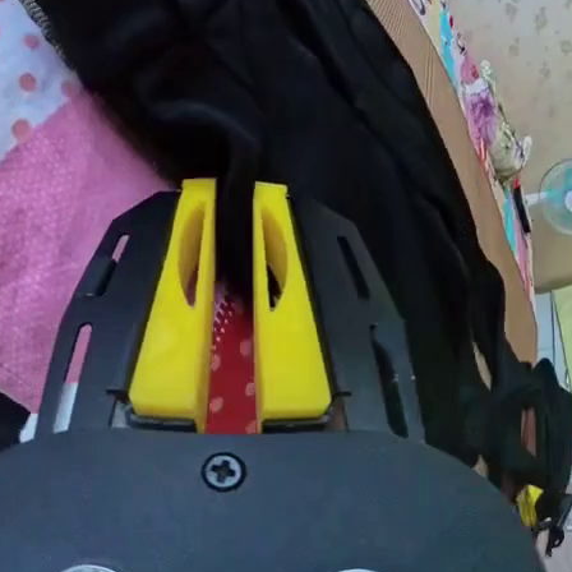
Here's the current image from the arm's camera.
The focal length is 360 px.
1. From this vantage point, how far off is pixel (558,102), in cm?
Roughly 125.2 centimetres from the viewpoint.
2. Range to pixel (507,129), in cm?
About 110.2 centimetres.
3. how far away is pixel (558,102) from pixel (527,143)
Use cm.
It's about 47.1 centimetres.
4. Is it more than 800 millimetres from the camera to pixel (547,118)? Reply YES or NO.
YES
